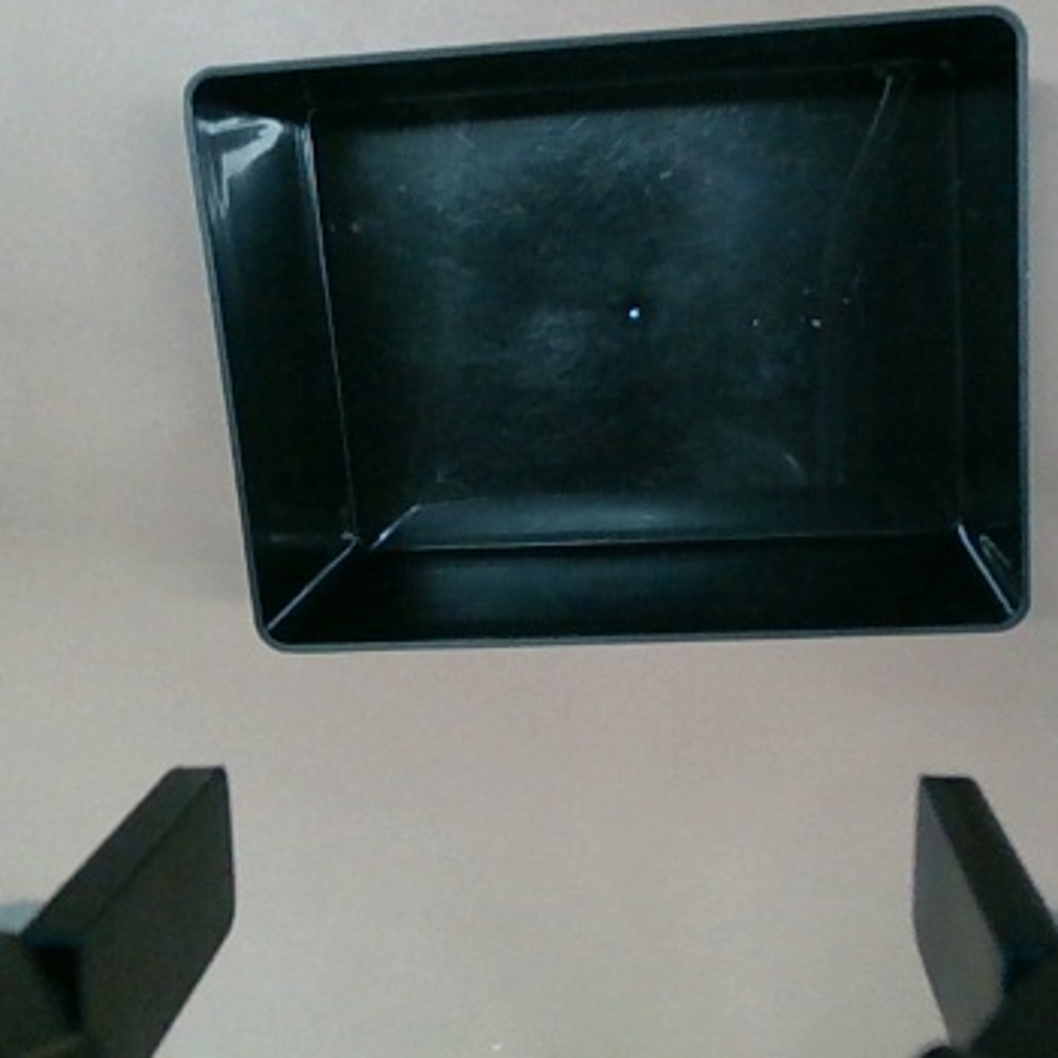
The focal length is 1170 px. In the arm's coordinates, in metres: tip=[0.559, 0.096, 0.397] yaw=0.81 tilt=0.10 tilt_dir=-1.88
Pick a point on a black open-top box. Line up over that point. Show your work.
Black open-top box: at (625, 333)
Spot straight below the gripper: (710, 371)
Offset right in the image ≈ -0.041 m
Offset up in the image ≈ 0.018 m
Image right, in the arm's axes = (cos(yaw), sin(yaw)) = (cos(0.81), sin(0.81)) = (0.689, 0.724)
Image up, in the arm's axes = (-sin(yaw), cos(yaw)) = (-0.724, 0.689)
Move = offset right · image right + offset up · image up = -0.041 · (0.689, 0.724) + 0.018 · (-0.724, 0.689) = (-0.041, -0.017) m
Goal = tip + move = (0.559, 0.096) + (-0.041, -0.017) = (0.518, 0.079) m
Distance to move = √((-0.041)² + (-0.017)²) = 0.044 m
Lined up before moving (within 0.02 m)? 0.044 ≥ 0.02, so no
